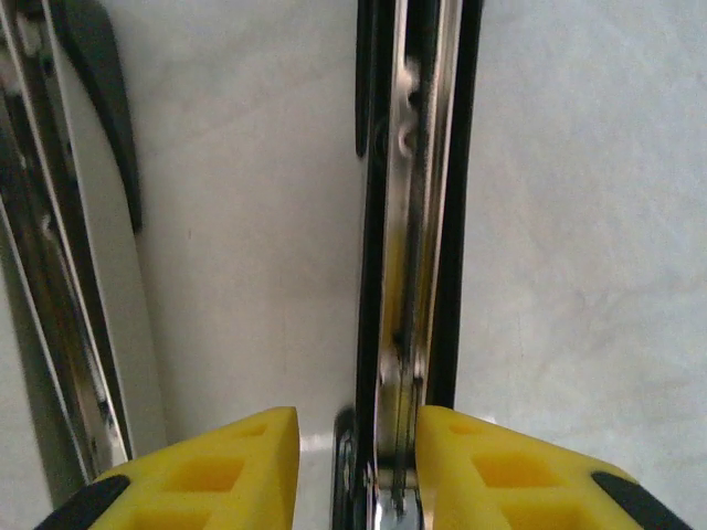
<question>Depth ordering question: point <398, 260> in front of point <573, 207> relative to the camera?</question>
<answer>Yes.</answer>
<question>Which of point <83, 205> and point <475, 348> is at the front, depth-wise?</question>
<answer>Point <83, 205>.</answer>
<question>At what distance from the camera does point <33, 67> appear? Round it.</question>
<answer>About 9 cm.</answer>
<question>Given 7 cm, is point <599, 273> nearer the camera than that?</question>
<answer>No.</answer>
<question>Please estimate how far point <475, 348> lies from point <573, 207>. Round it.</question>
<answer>About 5 cm.</answer>
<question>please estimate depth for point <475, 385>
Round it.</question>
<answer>About 13 cm.</answer>
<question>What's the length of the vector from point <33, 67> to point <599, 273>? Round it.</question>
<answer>About 15 cm.</answer>
